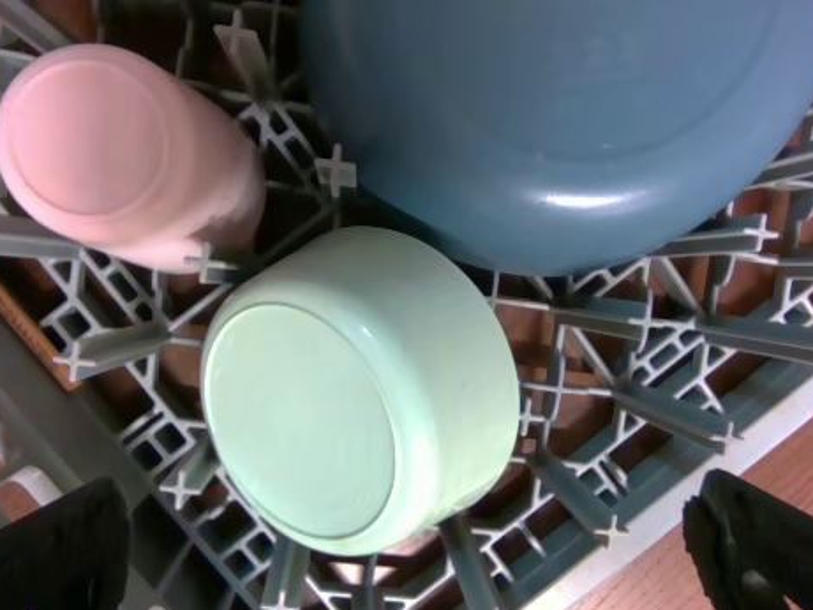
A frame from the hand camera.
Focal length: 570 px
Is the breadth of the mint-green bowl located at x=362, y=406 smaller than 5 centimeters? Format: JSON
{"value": false}

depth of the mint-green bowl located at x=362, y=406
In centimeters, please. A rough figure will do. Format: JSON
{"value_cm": 17}

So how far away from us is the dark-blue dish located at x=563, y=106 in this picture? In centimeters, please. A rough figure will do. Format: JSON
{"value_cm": 18}

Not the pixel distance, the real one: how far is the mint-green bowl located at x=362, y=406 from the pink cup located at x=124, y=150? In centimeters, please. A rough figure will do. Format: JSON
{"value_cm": 10}

